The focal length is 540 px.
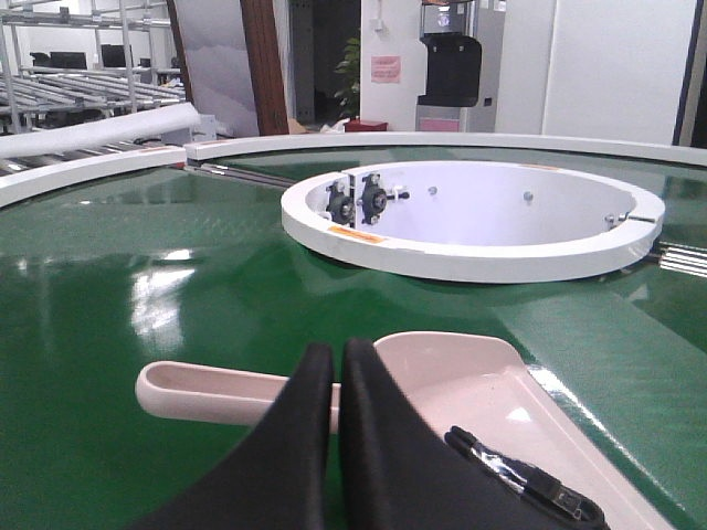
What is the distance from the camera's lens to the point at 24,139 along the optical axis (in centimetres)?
157.9

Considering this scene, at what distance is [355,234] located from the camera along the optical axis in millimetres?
680

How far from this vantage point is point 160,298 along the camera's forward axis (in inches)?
23.05

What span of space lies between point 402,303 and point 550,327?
0.146 meters

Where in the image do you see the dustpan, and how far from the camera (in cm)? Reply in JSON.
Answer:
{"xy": [464, 381], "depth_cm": 43.0}

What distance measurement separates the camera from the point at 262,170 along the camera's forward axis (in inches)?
51.32

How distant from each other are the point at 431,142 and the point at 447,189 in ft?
1.818

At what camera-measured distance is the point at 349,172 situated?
3.491ft

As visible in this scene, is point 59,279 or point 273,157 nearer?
point 59,279

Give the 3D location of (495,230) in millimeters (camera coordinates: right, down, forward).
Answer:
(333, -22, 1156)

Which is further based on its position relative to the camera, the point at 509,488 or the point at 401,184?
the point at 401,184

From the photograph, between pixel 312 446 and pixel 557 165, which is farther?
pixel 557 165

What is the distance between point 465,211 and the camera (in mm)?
1169

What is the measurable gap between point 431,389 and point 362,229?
69.8cm

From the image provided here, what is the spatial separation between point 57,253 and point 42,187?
14.11 inches

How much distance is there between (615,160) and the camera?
1.443 m

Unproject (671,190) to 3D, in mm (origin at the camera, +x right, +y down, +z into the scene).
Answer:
(675, -102, 1113)

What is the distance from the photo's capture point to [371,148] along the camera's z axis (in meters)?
1.643
